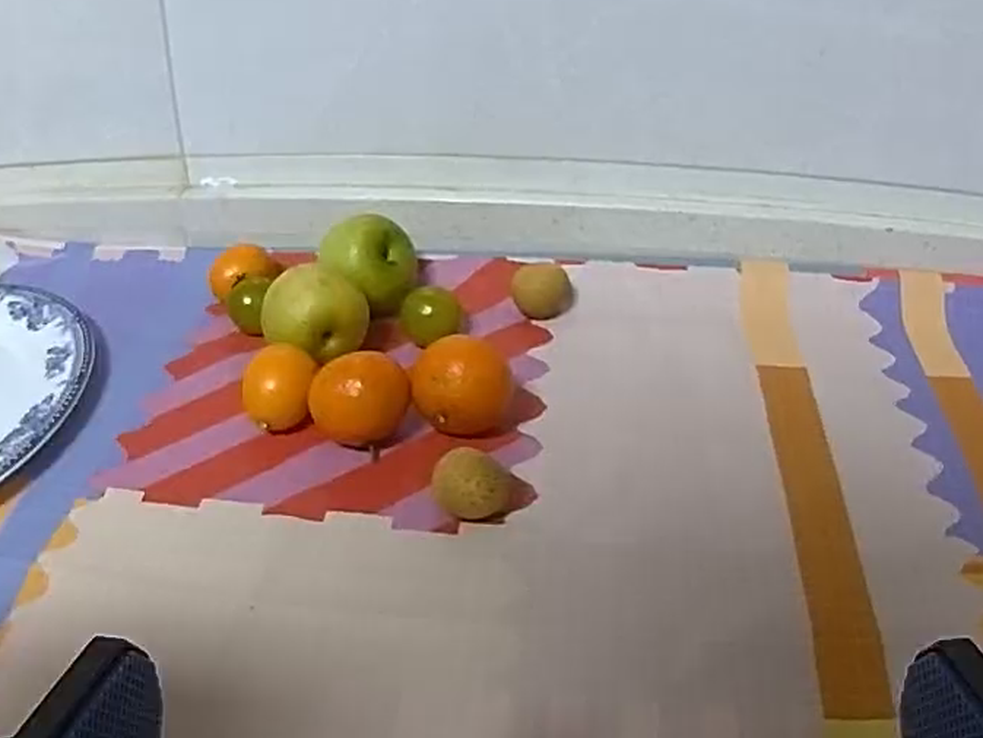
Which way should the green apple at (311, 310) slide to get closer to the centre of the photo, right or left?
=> Right.
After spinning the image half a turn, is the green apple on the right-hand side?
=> Yes.
